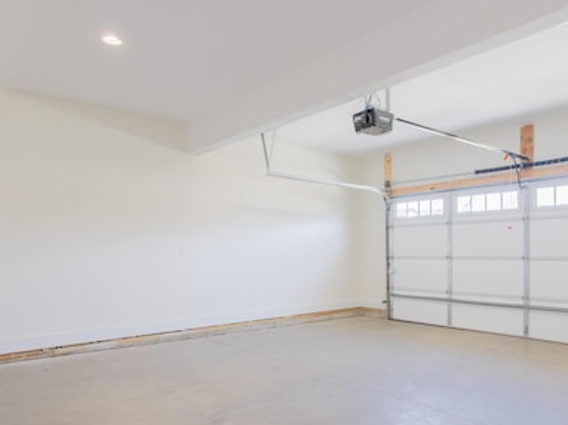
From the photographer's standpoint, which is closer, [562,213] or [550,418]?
[550,418]

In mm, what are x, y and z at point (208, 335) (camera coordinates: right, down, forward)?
(-1035, 1781, 6228)

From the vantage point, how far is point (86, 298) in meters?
5.57

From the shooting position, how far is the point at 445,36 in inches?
115

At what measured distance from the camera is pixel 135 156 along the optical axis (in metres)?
6.07

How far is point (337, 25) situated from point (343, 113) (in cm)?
217

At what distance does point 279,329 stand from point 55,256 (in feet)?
10.2

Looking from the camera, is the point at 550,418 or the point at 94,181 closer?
the point at 550,418

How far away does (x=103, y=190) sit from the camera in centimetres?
580

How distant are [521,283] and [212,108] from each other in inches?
189

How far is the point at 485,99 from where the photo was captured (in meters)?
4.82

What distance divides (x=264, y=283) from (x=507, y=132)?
4377 mm

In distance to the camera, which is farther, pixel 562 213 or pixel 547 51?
pixel 562 213

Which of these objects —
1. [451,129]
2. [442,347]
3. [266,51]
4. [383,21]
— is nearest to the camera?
[383,21]

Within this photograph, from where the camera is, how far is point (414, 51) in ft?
10.3

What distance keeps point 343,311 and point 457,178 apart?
320 centimetres

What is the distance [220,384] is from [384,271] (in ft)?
14.9

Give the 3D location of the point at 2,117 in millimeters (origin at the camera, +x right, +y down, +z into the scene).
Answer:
(-2968, -985, 5351)

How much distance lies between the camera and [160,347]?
563 cm

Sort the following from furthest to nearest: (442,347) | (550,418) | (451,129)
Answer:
(451,129), (442,347), (550,418)

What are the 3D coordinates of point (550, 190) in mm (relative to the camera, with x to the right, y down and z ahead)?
(3636, -314, 5301)

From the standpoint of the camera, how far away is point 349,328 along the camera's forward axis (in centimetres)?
666

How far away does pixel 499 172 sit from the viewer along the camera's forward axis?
19.2 ft
